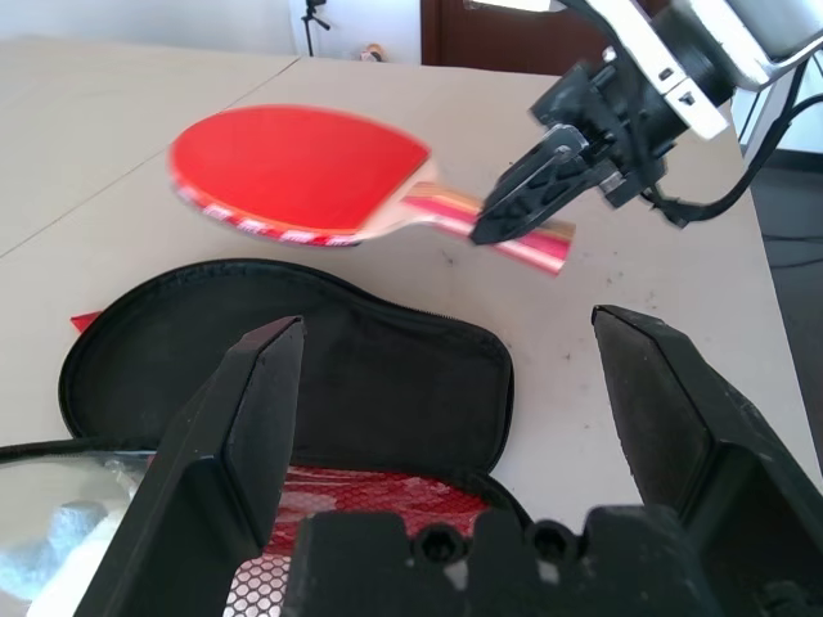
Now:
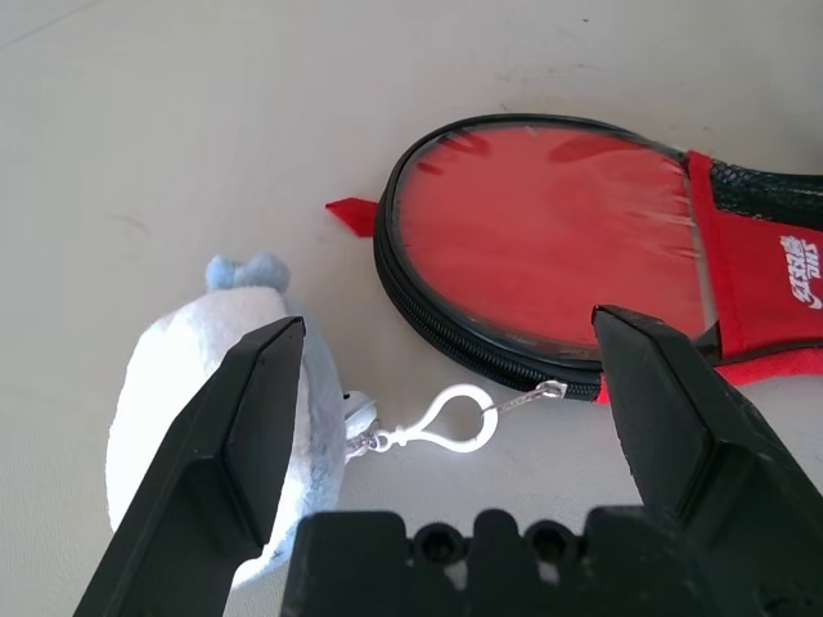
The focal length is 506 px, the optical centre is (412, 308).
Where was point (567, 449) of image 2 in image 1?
hidden
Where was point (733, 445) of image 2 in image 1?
on the gripper
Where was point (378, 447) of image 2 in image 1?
hidden
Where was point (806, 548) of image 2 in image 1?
on the gripper
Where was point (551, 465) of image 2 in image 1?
hidden
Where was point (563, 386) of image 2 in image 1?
hidden
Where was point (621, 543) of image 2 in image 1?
on the gripper
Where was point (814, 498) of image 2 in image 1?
on the gripper
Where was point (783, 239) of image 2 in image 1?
hidden
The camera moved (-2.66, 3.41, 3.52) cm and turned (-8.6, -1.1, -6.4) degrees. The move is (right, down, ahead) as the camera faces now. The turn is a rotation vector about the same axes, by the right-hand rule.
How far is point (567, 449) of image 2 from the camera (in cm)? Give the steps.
Same point in image 1: hidden, so can't triangulate
Depth: about 20.4 cm
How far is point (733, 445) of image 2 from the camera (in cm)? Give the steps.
Same point in image 1: it moves with the camera, so can't triangulate
Depth: about 7.4 cm
